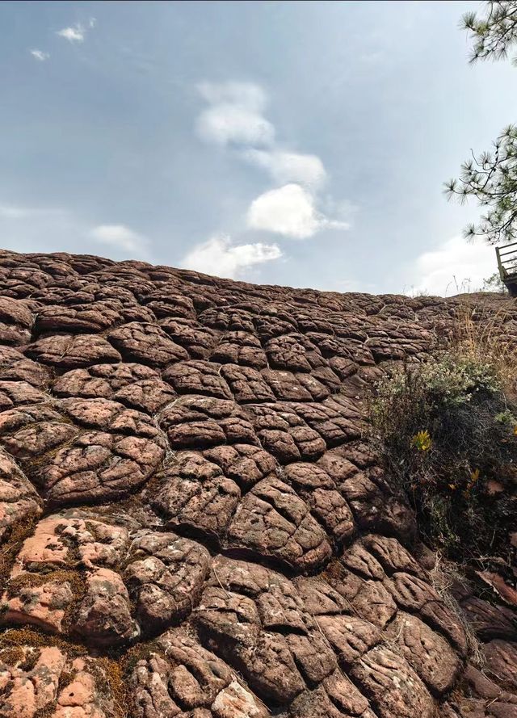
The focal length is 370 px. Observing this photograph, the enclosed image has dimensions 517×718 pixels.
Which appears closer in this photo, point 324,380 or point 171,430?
point 171,430

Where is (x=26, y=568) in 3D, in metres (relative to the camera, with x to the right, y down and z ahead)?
(-1.46, 1.32, 2.35)

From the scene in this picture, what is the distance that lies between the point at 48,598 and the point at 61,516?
26.5 inches

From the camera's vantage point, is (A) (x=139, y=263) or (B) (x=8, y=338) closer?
(B) (x=8, y=338)

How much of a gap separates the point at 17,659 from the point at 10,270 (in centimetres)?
654

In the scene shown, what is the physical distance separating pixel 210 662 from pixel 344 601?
1275mm

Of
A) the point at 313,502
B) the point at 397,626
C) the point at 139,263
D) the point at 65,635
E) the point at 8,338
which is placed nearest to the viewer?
the point at 65,635

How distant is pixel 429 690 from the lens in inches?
104

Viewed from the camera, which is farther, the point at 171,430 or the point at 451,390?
the point at 451,390

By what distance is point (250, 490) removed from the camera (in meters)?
3.52

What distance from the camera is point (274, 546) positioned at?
3.09 m

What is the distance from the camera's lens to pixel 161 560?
2643 millimetres

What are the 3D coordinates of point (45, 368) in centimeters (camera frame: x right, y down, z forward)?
(-254, 12, 445)

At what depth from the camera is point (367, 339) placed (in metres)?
7.52

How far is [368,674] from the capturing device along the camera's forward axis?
2.53 m

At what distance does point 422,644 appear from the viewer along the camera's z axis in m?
2.92

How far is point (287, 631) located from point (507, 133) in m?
7.82

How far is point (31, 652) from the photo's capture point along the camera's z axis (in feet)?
6.56

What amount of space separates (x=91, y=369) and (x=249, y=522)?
2.70 m

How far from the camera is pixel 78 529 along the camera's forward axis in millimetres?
2658

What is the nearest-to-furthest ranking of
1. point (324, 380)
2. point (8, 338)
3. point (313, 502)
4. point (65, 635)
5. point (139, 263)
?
point (65, 635)
point (313, 502)
point (8, 338)
point (324, 380)
point (139, 263)

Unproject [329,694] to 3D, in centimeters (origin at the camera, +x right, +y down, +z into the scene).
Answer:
(44, 212, 235)

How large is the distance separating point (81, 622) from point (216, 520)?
119cm
